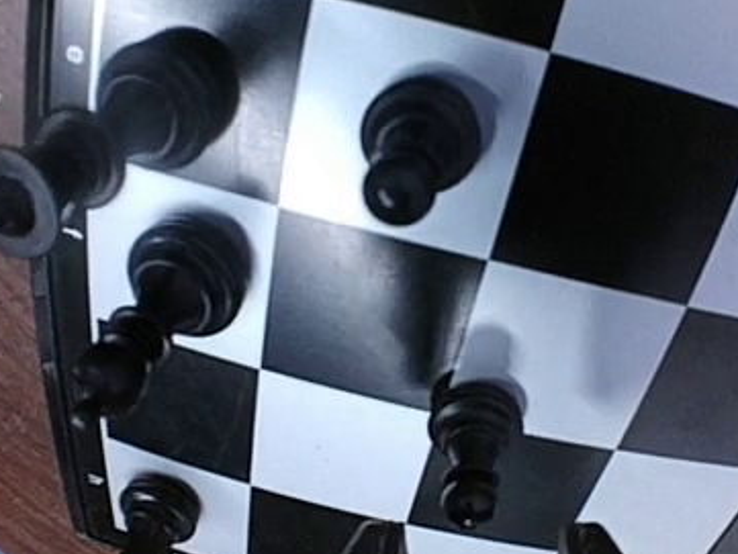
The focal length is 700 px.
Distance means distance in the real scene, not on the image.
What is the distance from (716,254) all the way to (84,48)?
99 mm

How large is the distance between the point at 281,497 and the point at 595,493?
0.06 m

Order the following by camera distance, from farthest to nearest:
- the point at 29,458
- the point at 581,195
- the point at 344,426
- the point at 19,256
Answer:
the point at 29,458 → the point at 344,426 → the point at 581,195 → the point at 19,256

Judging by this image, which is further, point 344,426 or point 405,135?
point 344,426

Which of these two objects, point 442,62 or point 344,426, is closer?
point 442,62

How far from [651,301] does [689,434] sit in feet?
0.10

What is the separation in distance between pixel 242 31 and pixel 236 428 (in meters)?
0.07

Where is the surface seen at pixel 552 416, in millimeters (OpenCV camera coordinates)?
(30, 24, 113)

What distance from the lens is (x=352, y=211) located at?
0.327 ft

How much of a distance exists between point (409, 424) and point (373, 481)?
0.057 feet

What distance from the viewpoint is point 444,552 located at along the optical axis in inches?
5.38

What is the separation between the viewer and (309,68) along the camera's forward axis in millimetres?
90

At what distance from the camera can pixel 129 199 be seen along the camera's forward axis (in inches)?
4.17

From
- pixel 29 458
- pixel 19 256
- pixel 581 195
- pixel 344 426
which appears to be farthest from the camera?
pixel 29 458

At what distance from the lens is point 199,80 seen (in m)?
0.09

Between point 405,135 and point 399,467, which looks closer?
point 405,135

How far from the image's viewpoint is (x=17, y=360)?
15.6 centimetres

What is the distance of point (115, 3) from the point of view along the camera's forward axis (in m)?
0.09

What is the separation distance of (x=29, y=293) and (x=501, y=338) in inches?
4.10

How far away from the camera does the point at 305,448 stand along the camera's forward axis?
0.415 feet

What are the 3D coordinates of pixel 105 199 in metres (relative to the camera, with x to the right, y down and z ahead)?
(-0.030, -0.008, 0.076)

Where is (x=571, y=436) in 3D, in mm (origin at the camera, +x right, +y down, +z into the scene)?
(34, 28, 114)

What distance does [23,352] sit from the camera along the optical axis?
0.506 ft
